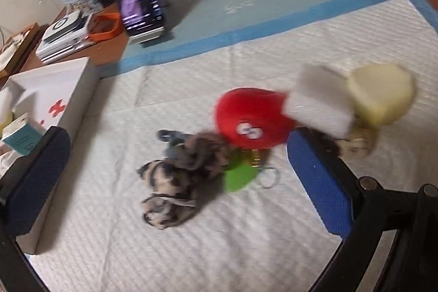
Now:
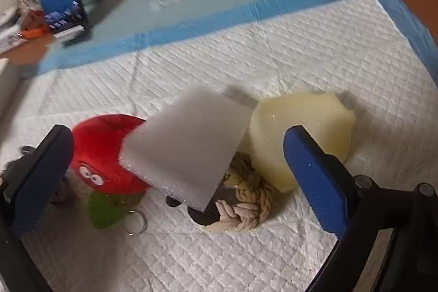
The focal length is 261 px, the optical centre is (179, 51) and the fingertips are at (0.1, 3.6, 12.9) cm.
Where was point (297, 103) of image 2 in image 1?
[375, 70]
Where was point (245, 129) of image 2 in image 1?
[347, 90]
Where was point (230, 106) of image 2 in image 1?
[332, 76]
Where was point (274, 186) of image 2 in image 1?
[372, 126]
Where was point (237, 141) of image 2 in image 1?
[347, 96]
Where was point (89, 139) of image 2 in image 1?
[246, 104]
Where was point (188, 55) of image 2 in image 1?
[277, 47]
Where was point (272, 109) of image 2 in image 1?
[361, 75]
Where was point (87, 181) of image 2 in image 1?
[240, 138]
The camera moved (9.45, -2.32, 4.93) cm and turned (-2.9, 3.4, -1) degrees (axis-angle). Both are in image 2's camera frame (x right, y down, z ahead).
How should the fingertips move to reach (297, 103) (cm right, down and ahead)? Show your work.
Match in image 1: (375, 70)
Lens distortion: too large to triangulate
Depth by eye: about 15.2 cm
Right of the camera: about 7.6 cm
Down from the camera: about 3.3 cm
From the fingertips = (right, down, depth) - fingertips = (7.6, 3.3, 15.2) - (0.1, 3.6, 12.9) = (7.5, -0.3, 2.3) cm
Between the fingers? no
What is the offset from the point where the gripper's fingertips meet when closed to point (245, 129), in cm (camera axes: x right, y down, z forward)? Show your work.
Match in image 1: (347, 90)
Lens distortion: too large to triangulate
Depth by eye: about 15.3 cm
Right of the camera: about 4.1 cm
Down from the camera: about 4.8 cm
From the fingertips = (right, down, depth) - fingertips = (4.1, 4.8, 15.3) - (0.1, 3.6, 12.9) = (4.0, 1.2, 2.4) cm
Between the fingers? no
